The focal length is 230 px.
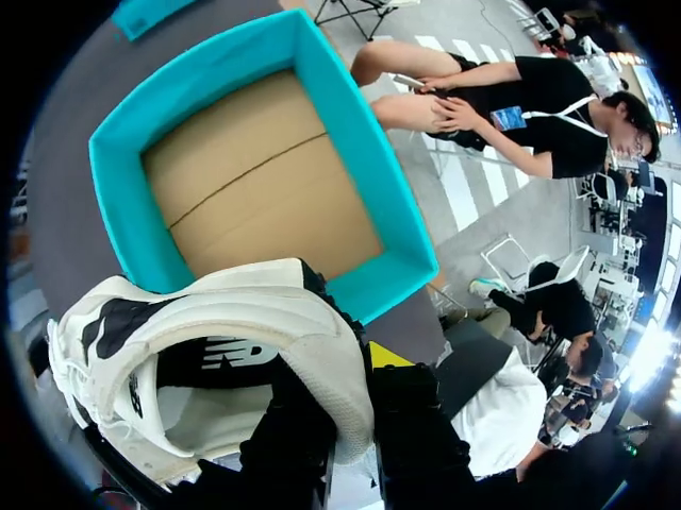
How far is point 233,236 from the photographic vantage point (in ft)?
0.954

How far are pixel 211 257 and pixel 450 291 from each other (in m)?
1.515

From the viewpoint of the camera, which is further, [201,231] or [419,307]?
[419,307]

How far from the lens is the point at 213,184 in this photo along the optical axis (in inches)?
10.34

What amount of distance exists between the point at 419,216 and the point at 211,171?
0.290 meters

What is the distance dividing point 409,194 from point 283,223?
18.5 cm

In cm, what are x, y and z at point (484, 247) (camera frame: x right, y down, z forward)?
(97.8, -10.9, 150.3)

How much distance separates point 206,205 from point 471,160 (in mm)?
1577

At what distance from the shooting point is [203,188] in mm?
259

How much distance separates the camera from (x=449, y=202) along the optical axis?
131.1 cm

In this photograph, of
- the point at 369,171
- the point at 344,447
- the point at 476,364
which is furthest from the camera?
the point at 476,364

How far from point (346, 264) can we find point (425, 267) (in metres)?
0.135

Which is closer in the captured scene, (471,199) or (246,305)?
(246,305)

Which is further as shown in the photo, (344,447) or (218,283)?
(218,283)

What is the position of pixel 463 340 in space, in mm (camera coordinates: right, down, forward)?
(428, 316, 781)

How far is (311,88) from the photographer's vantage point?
24.3cm

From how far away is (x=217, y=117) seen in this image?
23.7 centimetres

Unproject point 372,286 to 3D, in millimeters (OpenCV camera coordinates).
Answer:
(21, 31, 277)

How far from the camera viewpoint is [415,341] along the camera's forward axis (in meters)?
0.446

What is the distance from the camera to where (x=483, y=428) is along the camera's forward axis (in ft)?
1.424

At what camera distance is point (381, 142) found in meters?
0.192

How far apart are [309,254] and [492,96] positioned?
33.27 inches

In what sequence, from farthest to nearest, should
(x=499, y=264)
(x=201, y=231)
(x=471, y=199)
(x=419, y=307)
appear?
1. (x=499, y=264)
2. (x=471, y=199)
3. (x=419, y=307)
4. (x=201, y=231)
